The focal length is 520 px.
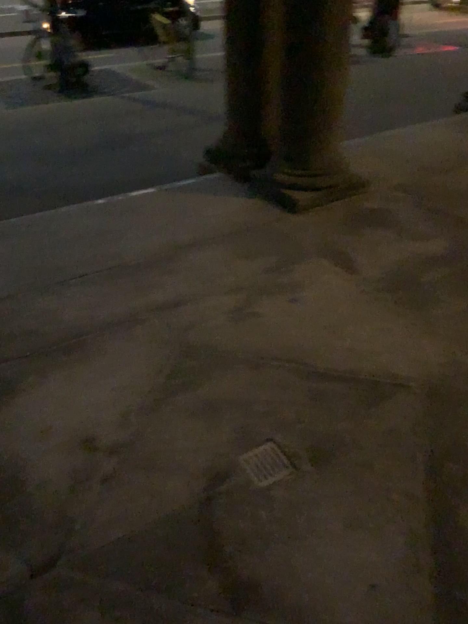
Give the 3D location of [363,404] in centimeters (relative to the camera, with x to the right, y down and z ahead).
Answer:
(48, 37, 191)

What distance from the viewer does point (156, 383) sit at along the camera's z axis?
204 centimetres

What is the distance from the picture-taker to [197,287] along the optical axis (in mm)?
2592

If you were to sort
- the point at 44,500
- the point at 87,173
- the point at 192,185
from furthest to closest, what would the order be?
the point at 87,173 > the point at 192,185 > the point at 44,500

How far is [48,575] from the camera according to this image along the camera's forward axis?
55.7 inches

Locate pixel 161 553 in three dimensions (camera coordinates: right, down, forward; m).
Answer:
(-0.20, 0.70, 1.46)

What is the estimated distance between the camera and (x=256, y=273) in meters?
2.69

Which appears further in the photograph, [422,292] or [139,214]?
[139,214]

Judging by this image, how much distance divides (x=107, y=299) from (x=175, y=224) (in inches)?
34.3

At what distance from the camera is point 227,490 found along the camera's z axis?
64.2 inches

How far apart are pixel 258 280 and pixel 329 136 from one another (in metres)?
1.20

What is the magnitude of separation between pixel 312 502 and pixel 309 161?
2.26 metres

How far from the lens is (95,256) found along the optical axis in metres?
2.89

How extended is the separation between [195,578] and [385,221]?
2378 mm

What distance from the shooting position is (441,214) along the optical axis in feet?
10.5

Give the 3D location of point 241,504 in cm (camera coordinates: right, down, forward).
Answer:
(3, 61, 159)

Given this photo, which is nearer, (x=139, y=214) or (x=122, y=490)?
(x=122, y=490)

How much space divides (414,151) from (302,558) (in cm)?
363

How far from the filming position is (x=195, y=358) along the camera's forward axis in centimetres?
215

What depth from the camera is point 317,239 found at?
298 cm

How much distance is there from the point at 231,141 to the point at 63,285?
6.10 ft

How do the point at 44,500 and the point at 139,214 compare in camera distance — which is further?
the point at 139,214

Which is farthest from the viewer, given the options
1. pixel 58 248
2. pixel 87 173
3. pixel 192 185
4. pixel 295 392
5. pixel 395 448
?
pixel 87 173
